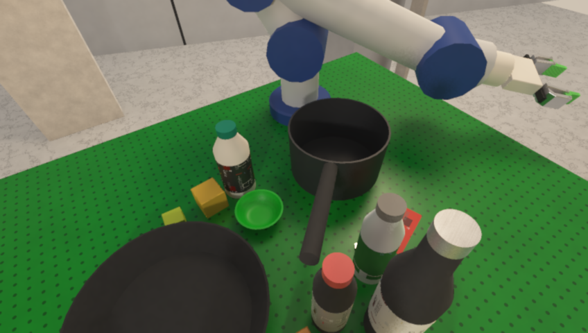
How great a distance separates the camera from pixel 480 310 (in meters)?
0.378

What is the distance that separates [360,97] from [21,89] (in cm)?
207.1

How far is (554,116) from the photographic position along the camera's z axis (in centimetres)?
203.2

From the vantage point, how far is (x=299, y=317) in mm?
378

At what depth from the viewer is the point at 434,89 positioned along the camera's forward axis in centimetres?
52.7

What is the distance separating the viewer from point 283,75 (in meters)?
0.563

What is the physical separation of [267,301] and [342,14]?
1.455ft

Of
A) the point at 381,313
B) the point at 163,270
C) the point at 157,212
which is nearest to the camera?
the point at 381,313

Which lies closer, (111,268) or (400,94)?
(111,268)

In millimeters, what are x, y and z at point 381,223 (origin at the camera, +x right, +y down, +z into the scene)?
(94, 61, 317)

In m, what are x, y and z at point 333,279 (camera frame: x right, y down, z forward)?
(0.036, 0.103, 0.267)

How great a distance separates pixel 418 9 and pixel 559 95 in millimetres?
1387

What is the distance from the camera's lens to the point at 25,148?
1.955 metres

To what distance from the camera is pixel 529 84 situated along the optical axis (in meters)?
0.523

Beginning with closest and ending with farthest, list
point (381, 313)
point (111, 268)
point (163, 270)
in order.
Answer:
1. point (381, 313)
2. point (111, 268)
3. point (163, 270)

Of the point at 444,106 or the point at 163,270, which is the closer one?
the point at 163,270

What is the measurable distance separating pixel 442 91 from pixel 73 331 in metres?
0.644

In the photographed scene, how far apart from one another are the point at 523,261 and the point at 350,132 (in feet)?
1.123

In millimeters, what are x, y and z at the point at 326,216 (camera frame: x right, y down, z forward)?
(40, 61, 353)

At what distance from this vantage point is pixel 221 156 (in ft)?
1.450

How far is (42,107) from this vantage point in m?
1.851

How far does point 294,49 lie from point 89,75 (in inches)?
75.94
